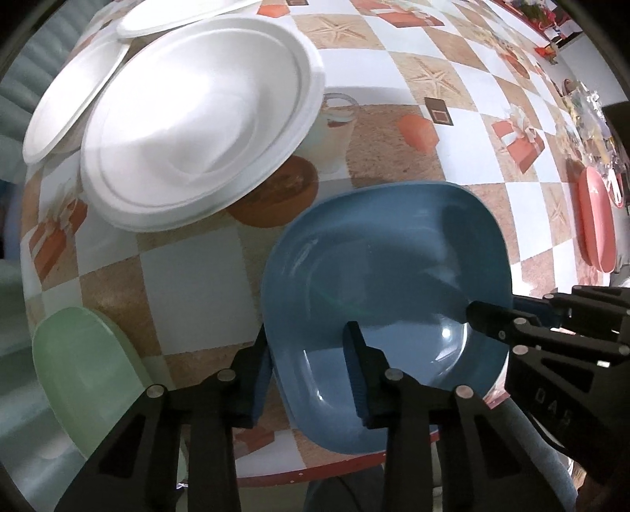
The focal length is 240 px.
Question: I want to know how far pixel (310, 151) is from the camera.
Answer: About 14.5 cm

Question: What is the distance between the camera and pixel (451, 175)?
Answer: About 15.1 cm

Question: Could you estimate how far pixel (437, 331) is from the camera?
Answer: About 14.2 cm

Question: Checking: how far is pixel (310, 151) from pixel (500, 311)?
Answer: About 15.5 cm

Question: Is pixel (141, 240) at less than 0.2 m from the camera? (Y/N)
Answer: Y

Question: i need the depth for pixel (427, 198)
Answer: About 11.8 cm

